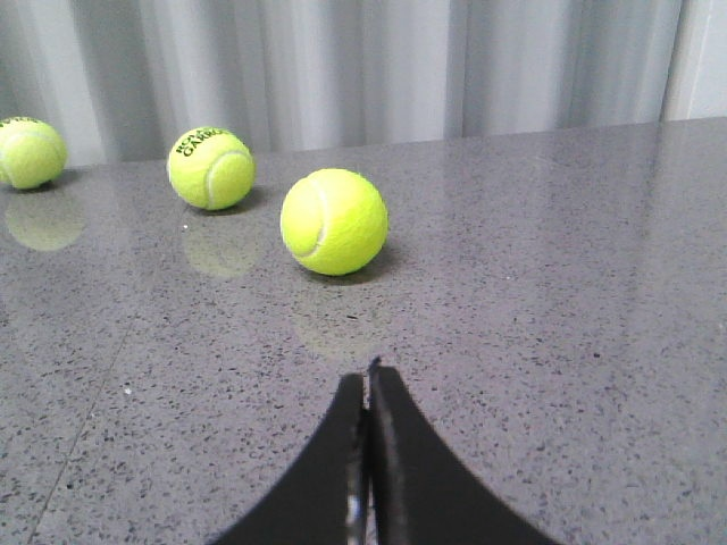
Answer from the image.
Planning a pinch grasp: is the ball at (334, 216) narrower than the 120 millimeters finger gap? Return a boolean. True
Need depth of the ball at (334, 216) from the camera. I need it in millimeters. 323 millimeters, roughly.
